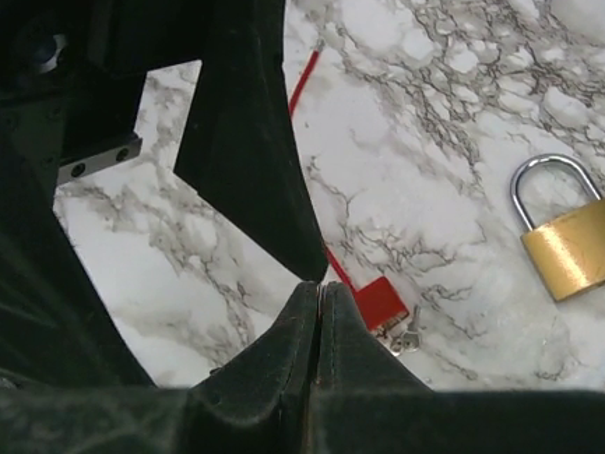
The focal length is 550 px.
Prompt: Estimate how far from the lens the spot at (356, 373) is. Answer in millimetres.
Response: Approx. 86 millimeters.

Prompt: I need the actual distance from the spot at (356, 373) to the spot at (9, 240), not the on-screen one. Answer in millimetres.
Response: Approx. 79 millimeters.

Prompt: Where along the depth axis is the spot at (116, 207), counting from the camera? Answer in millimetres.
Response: Approx. 524 millimeters.

